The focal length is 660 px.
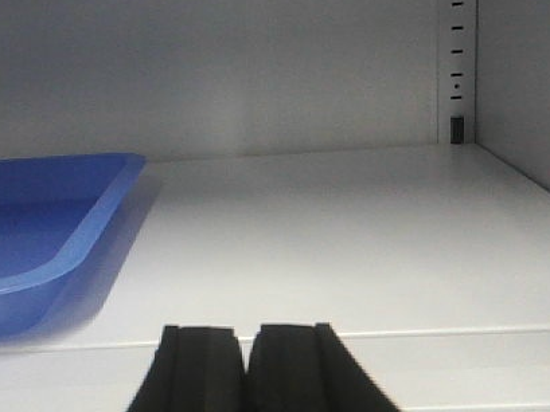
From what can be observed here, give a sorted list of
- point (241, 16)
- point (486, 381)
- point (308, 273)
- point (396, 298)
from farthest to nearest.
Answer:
point (241, 16) > point (308, 273) > point (396, 298) > point (486, 381)

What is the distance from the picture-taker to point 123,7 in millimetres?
584

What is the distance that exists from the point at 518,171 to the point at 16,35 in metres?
0.44

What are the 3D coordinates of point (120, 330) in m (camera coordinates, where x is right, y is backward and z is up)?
(-0.068, -0.289, -0.055)

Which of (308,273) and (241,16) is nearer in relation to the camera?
(308,273)

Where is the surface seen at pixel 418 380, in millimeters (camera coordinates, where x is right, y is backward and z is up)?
(51, -242, -63)

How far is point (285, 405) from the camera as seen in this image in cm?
8.9

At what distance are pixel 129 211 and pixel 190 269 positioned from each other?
0.406 feet

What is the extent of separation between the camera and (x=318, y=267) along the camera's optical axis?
34.8cm

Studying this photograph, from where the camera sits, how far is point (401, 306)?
29.8cm

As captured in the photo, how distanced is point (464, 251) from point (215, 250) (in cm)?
13.5

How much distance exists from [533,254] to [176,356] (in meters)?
0.28

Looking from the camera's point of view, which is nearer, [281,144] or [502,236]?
[502,236]

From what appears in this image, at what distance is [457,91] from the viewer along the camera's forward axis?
1.963ft

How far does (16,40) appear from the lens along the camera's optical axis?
590mm

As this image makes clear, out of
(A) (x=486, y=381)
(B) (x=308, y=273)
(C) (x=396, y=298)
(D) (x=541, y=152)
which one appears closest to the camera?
(A) (x=486, y=381)

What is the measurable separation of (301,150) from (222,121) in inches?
3.08

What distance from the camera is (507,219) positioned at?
40.1cm

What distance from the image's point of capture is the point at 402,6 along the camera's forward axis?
1.916ft

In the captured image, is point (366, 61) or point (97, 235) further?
point (366, 61)

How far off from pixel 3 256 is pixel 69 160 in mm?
124

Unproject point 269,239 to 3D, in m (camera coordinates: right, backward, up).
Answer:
(-0.003, -0.392, -0.020)

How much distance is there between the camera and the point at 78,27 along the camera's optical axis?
587mm
